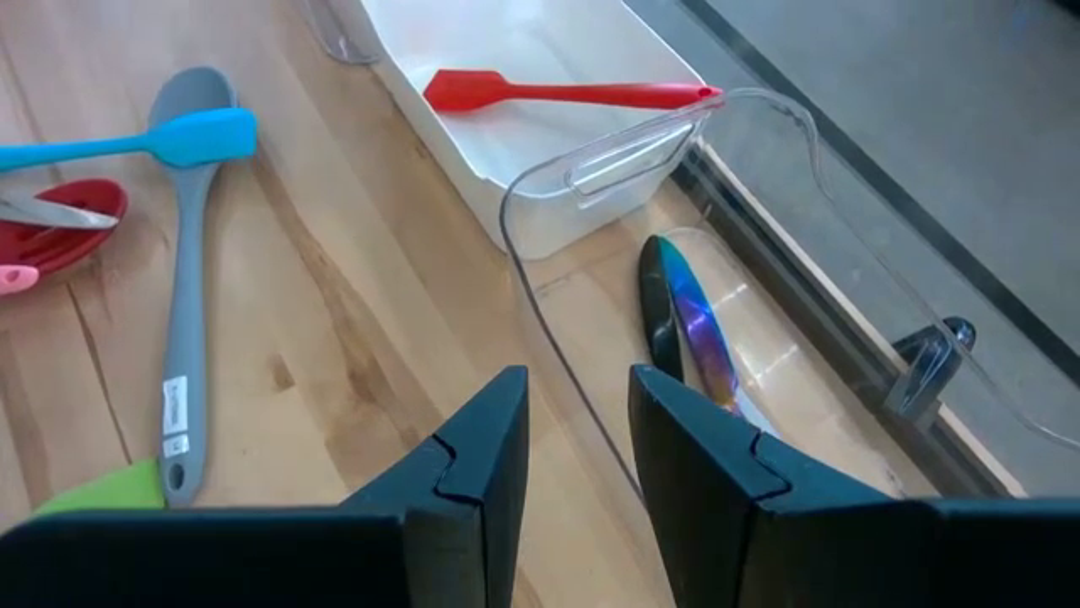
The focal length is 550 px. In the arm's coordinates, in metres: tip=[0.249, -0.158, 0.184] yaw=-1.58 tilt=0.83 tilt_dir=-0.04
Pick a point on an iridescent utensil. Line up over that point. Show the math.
Iridescent utensil: at (696, 330)
Going straight down, the gripper lands at: (543, 509)
Error right in the image ≈ 0.090 m
Error up in the image ≈ 0.099 m
Image right, in the arm's axes = (cos(yaw), sin(yaw)) = (cos(-1.58), sin(-1.58)) = (-0.009, -1.000)
Image up, in the arm's axes = (-sin(yaw), cos(yaw)) = (1.000, -0.009)
Move = error right × image right + error up × image up = 0.090 × (-0.009, -1.000) + 0.099 × (1.000, -0.009) = (0.098, -0.091) m
Target = tip + move = (0.249, -0.158) + (0.098, -0.091) = (0.347, -0.249) m
Distance to move = √(0.098² + (-0.091)²) = 0.134 m
Lined up already (within 0.02 m)? 0.134 ≥ 0.02, so no
